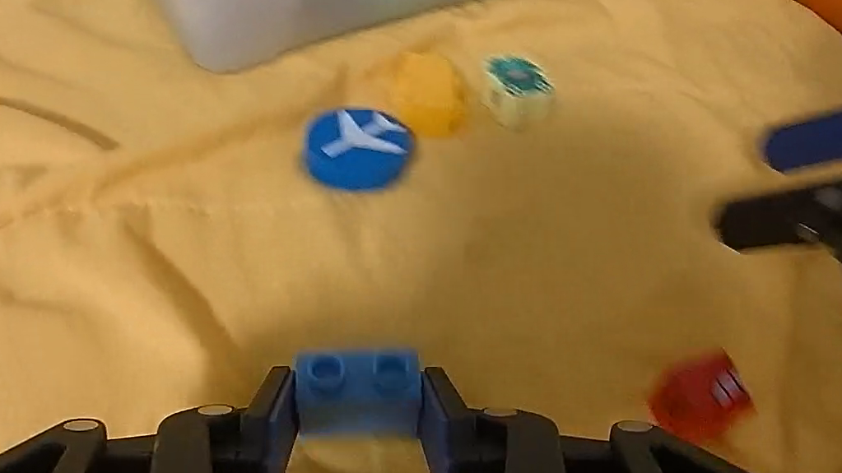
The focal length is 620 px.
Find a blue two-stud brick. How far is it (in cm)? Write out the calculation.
Location: (355, 390)
Edge pixels: (358, 350), (358, 438)
Apparent span = 438 - 350 = 88 px
Physical span ≈ 2.1 cm
Distance = focal length * physical span / apparent span = 620 * 2.1 / 88 = 14.8 cm
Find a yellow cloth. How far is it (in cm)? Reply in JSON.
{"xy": [28, 287], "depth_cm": 18.1}
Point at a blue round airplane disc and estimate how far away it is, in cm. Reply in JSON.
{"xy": [358, 149], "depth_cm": 21.5}
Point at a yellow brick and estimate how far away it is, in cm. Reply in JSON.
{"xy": [429, 91], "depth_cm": 23.0}
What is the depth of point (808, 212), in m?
0.14
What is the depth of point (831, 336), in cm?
16.7
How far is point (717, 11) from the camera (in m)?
0.31
